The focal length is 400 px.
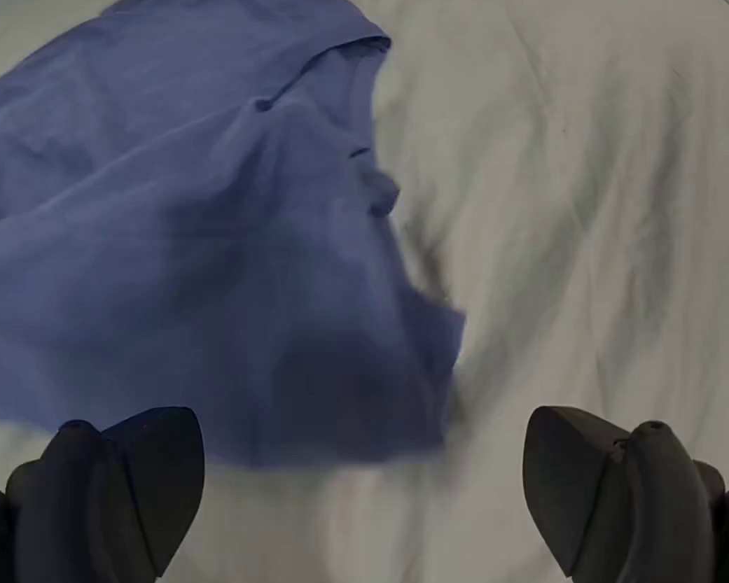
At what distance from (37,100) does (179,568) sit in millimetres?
358

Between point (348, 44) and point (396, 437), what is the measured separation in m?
0.228

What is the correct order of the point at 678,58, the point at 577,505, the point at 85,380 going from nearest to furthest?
the point at 577,505, the point at 85,380, the point at 678,58

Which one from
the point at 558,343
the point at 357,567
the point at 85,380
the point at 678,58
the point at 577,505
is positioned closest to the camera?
the point at 577,505

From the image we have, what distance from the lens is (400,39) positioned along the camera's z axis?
0.738 ft

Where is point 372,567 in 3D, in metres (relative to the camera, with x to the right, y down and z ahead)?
(0.003, 0.107, 0.131)

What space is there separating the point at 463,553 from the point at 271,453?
8.5 cm

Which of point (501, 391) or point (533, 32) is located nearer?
point (501, 391)

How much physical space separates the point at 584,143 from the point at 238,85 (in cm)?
20.9

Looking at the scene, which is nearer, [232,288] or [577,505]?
[577,505]

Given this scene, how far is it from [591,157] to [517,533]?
184mm

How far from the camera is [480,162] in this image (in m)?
0.187

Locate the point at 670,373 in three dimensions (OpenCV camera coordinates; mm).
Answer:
(137, 42, 144)

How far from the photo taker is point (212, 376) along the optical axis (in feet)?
0.584

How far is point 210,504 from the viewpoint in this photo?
0.143 meters

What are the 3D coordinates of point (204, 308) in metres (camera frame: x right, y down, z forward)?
(-0.067, 0.009, 0.160)

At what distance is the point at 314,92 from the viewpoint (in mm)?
206

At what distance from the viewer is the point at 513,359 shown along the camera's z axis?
0.154m

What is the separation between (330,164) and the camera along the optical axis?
186 millimetres

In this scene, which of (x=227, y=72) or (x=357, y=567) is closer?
(x=357, y=567)

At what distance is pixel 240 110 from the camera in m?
0.202

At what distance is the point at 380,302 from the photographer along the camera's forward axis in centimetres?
16.0

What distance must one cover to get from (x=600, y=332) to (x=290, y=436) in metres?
0.136
